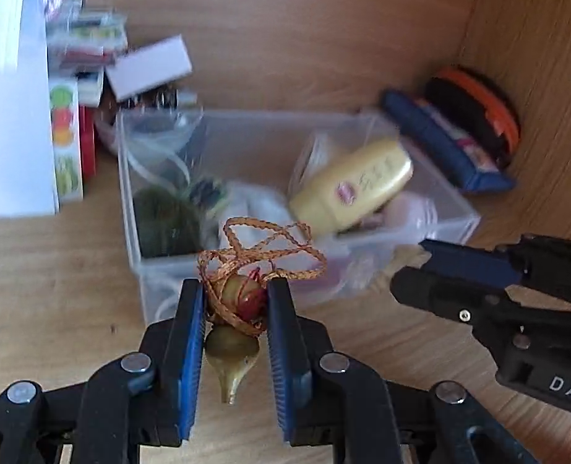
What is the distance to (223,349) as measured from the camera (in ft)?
0.374

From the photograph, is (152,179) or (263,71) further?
(263,71)

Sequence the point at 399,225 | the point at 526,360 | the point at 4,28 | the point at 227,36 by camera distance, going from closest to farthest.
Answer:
the point at 526,360
the point at 4,28
the point at 399,225
the point at 227,36

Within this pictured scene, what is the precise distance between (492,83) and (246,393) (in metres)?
0.472

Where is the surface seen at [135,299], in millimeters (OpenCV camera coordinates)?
(-99, 46, 238)

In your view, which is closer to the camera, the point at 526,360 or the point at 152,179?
the point at 526,360

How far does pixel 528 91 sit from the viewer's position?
0.416m

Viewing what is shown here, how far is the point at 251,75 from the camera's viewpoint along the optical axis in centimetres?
40.5

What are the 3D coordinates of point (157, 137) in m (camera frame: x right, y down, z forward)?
(-0.105, -0.078, 0.294)

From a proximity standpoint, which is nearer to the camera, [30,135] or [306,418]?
[306,418]

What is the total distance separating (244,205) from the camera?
0.257 m

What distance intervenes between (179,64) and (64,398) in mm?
288

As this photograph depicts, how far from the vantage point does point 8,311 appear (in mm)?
195

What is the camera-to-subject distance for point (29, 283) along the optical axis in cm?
21.6

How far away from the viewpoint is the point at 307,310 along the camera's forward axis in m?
0.271

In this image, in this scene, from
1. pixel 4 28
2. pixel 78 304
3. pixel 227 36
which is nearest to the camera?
pixel 4 28

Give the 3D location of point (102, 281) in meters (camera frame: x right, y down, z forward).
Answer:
(-0.124, 0.036, 0.238)

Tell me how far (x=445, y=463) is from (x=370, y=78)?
1.642 feet

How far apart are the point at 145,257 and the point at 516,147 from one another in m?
0.471

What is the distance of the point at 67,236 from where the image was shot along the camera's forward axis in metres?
0.256

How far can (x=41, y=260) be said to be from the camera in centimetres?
23.2

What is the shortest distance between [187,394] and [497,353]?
0.109 meters

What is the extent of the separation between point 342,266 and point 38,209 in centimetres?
23.8
